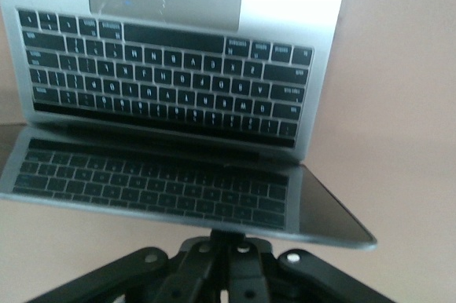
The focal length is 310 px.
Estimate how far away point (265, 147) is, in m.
0.313
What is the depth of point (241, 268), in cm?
10.3
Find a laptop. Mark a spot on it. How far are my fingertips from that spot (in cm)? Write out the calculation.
Where the fingertips would meet: at (233, 226), depth ≈ 16.4 cm
Laptop: at (174, 39), depth ≈ 27.7 cm
Ahead = object depth − fingertip depth = 27.7 − 16.4 = 11.3 cm
Right of the fingertips ≈ -6.2 cm
Down from the fingertips ≈ -12.9 cm
Straight-line distance = √(ahead² + right² + down²) = √(11.3² + (-6.2)² + (-12.9)²) = 18.2 cm
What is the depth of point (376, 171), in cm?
32.6
